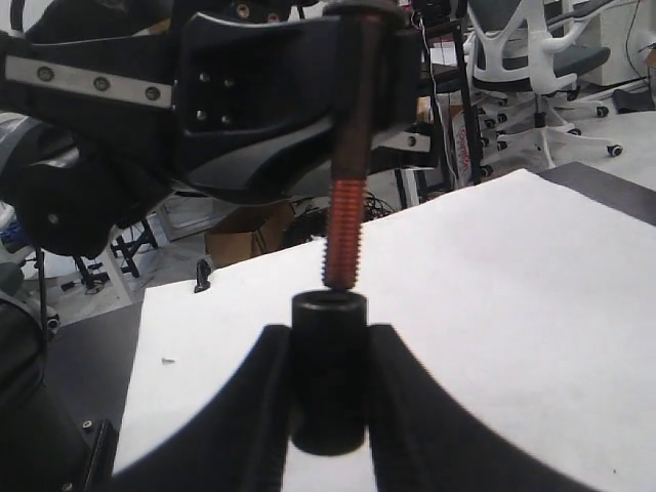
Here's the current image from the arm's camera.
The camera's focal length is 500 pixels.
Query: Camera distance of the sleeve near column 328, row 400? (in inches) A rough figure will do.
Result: 4
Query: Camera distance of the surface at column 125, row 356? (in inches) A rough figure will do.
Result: 23
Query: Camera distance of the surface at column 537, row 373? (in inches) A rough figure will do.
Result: 16
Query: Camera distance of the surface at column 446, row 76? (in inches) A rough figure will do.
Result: 80
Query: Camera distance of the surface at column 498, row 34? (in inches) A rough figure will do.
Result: 86
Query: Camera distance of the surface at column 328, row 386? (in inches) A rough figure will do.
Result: 4
